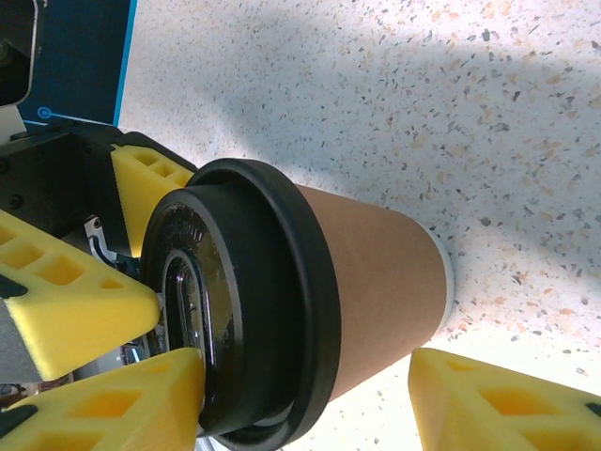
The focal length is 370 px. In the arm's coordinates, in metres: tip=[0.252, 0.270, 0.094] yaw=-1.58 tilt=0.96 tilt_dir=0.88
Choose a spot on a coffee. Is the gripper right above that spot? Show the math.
Coffee: at (376, 282)
Going straight down, the gripper lands at: (307, 365)
Offset right in the image: about 0.008 m
Offset up in the image: about 0.020 m
Image right, in the arm's axes = (cos(yaw), sin(yaw)) = (cos(-1.58), sin(-1.58)) = (-0.009, -1.000)
Image up, in the arm's axes = (-sin(yaw), cos(yaw)) = (1.000, -0.009)
Move = offset right * image right + offset up * image up = 0.008 * (-0.009, -1.000) + 0.020 * (1.000, -0.009) = (0.020, -0.008) m
New position = tip + move = (0.252, 0.270) + (0.020, -0.008) = (0.272, 0.262) m
Length of the move = sqrt(0.020^2 + (-0.008)^2) = 0.022 m
Lined up (within 0.02 m)? 0.022 >= 0.02, so no
